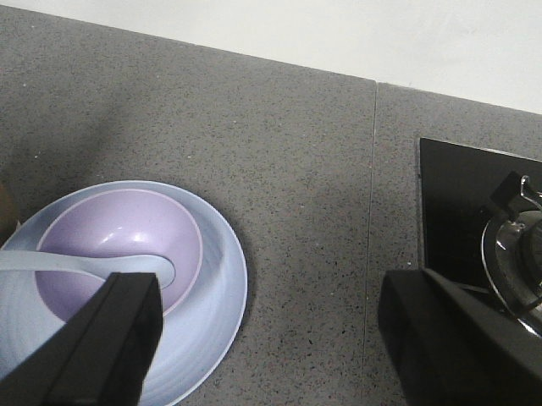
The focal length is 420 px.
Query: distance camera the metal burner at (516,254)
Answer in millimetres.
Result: 445 mm
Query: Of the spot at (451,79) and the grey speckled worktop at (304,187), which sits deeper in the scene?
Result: the spot at (451,79)
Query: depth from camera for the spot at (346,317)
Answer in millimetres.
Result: 399 mm
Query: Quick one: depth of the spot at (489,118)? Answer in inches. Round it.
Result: 24 in
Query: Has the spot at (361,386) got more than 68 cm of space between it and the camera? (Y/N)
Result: N
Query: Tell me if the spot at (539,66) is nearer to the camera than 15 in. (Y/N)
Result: N
